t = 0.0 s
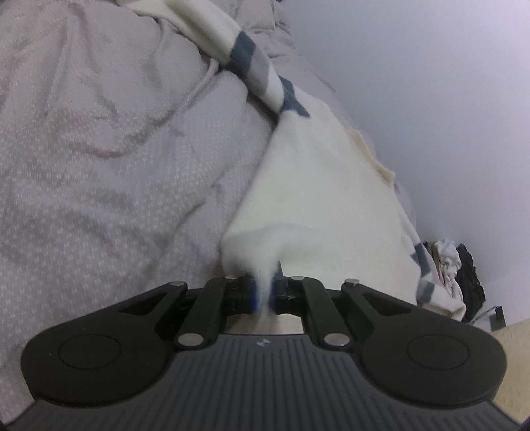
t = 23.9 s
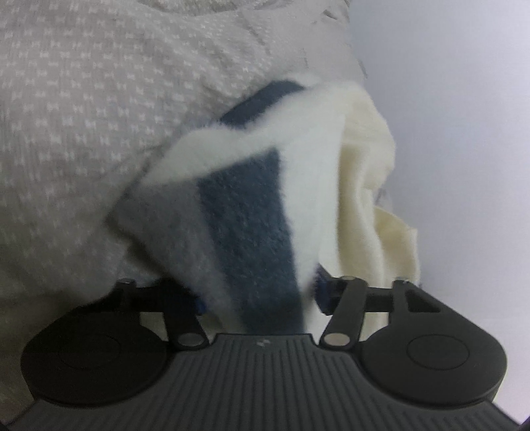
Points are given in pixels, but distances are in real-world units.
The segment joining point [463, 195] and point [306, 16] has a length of 1206 mm.
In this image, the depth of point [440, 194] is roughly 1051 mm.
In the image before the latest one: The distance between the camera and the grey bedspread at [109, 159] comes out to 165 mm.
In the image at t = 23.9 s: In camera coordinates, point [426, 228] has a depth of 1132 mm.
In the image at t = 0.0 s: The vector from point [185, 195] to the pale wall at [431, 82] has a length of 1293 mm.
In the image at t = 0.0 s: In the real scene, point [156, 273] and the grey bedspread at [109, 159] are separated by 98 mm, point to point.
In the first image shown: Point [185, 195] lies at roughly 182 mm from the camera.
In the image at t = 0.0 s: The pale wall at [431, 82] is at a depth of 895 mm.
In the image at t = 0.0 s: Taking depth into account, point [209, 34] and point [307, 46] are 1102 mm apart.
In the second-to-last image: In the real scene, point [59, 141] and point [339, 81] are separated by 1324 mm, point to point.
